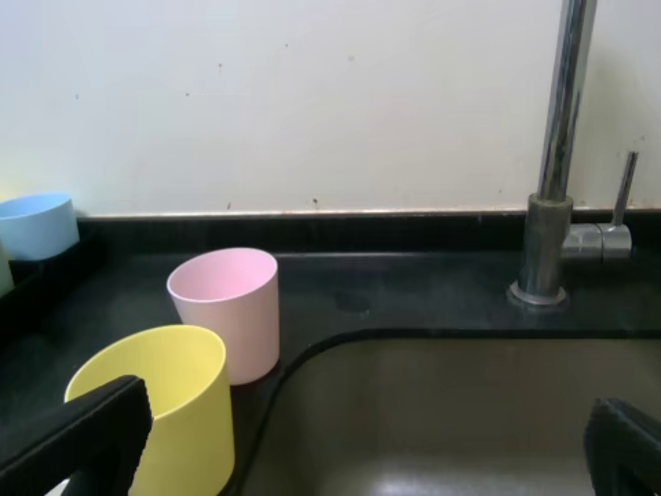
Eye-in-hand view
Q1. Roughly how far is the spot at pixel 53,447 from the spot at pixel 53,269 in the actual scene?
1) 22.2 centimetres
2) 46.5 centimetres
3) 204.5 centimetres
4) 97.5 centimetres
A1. 2

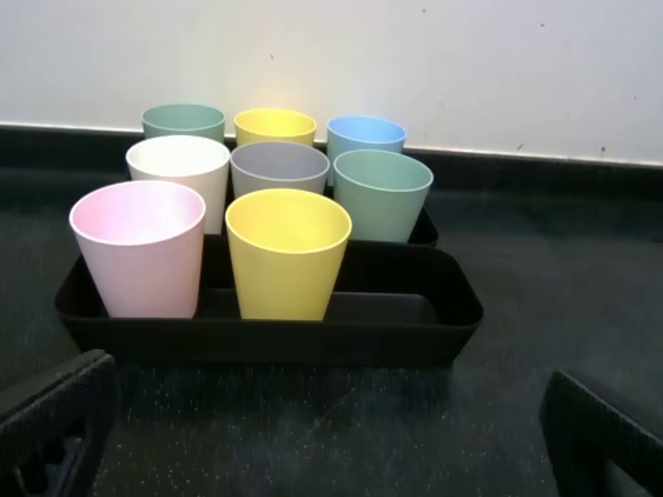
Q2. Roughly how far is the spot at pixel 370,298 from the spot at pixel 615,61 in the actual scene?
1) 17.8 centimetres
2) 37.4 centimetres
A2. 2

